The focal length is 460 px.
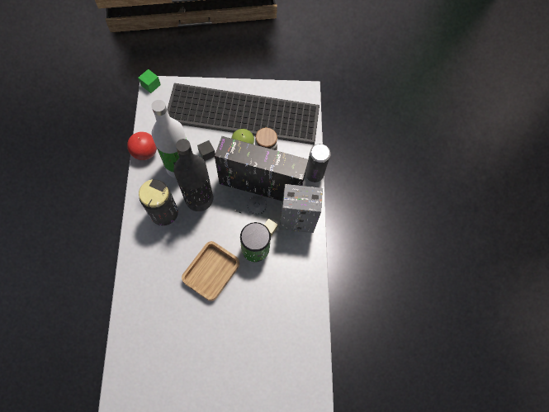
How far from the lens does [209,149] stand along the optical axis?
127.9cm

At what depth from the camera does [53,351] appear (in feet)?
5.590

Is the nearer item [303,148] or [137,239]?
[137,239]

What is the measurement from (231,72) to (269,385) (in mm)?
1501

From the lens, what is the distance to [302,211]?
1.099 metres

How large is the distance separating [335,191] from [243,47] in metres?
0.839

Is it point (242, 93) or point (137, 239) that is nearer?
point (137, 239)

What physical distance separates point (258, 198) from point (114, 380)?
56.2cm

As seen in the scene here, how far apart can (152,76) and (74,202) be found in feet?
2.638

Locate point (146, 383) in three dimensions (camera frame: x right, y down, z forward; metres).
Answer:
(-0.297, 0.413, 1.096)

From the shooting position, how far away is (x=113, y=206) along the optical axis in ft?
6.262

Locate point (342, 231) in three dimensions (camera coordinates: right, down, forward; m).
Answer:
(0.280, 0.105, 1.906)

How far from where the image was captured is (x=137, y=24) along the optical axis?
7.148 ft

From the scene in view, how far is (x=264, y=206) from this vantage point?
4.107 ft

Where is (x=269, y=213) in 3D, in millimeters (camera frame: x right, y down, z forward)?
(-13, 20, 1257)

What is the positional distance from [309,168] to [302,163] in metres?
0.113

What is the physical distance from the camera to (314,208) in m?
1.091

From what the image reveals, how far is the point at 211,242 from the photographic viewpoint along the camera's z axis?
119.6cm

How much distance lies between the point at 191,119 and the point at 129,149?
195 millimetres

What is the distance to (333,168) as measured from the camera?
200.8 cm
